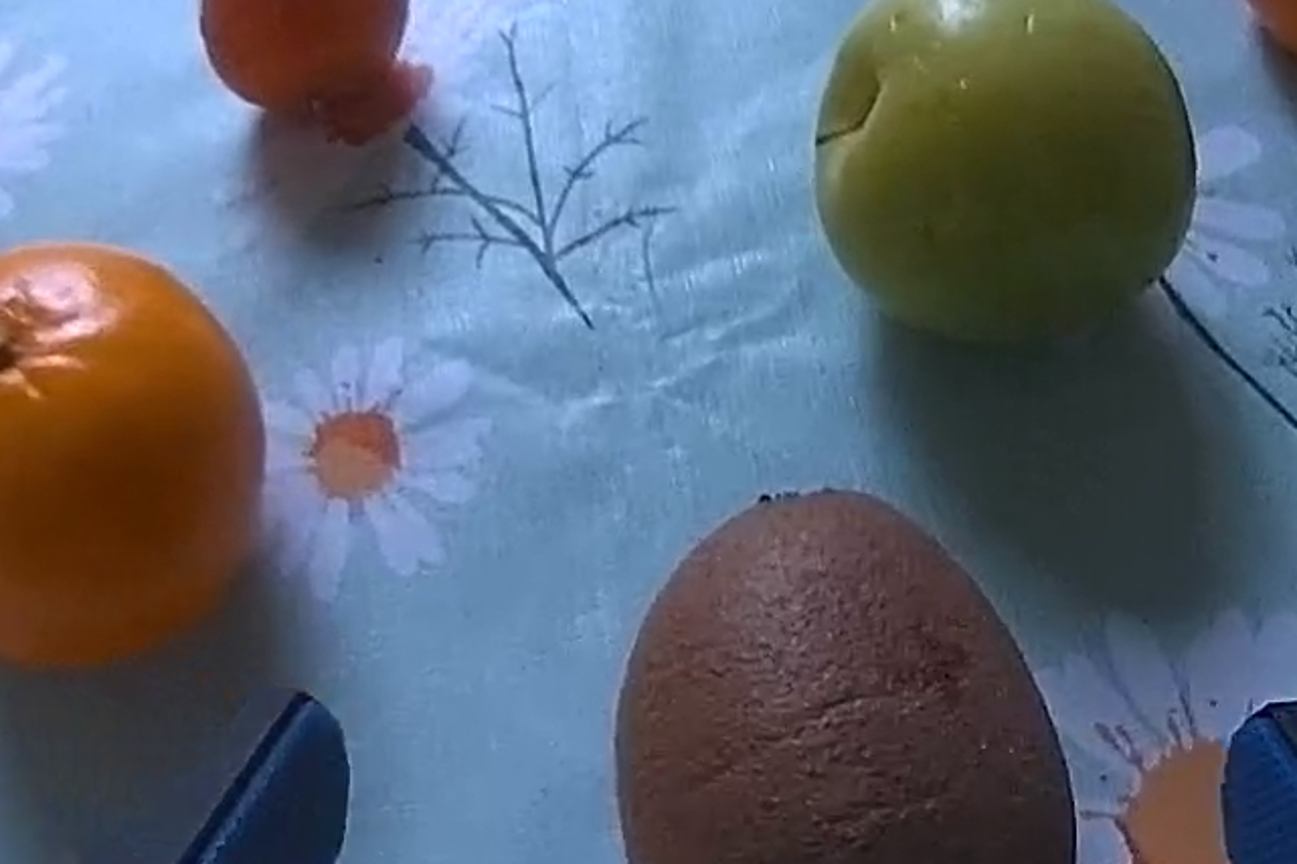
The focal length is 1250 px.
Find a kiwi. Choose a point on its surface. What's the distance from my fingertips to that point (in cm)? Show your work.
Where the fingertips would meet: at (789, 698), depth ≈ 13.1 cm
Kiwi: at (850, 836), depth ≈ 11.7 cm
Forward = object depth - fingertip depth = 11.7 - 13.1 = -1.4 cm
Right of the fingertips ≈ 0.6 cm
Down from the fingertips ≈ 1.1 cm
Distance = sqrt(forward^2 + right^2 + down^2) = sqrt((-1.4)^2 + 0.6^2 + 1.1^2) = 1.9 cm
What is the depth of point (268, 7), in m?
0.192
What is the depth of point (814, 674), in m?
0.126
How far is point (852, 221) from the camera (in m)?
0.167
